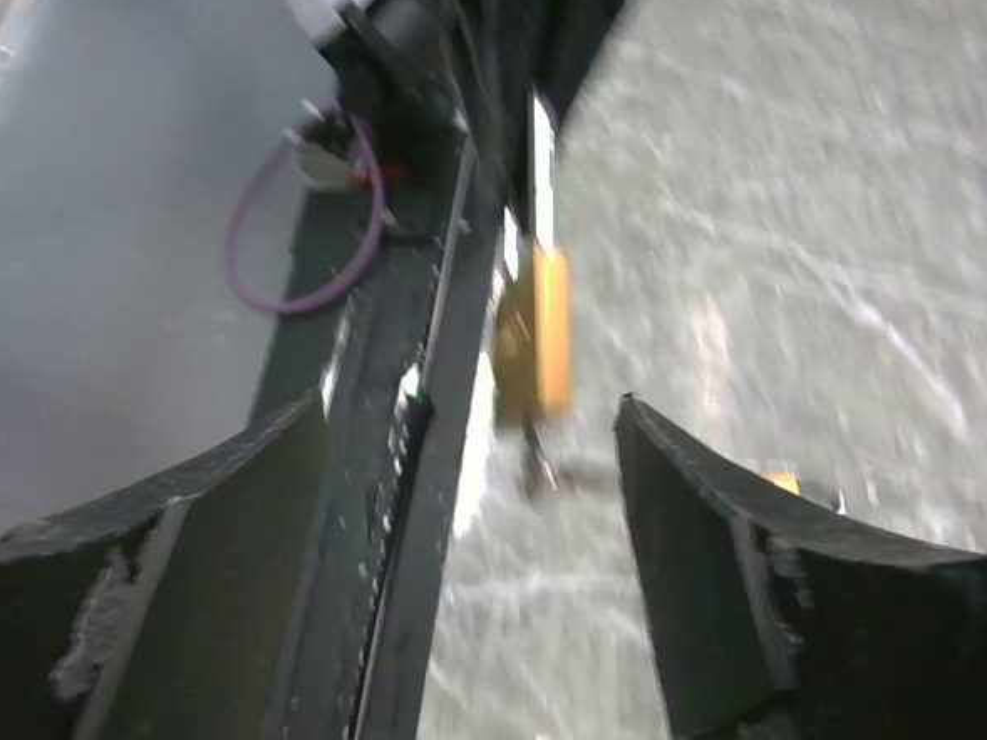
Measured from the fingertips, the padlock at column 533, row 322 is 4 centimeters away.
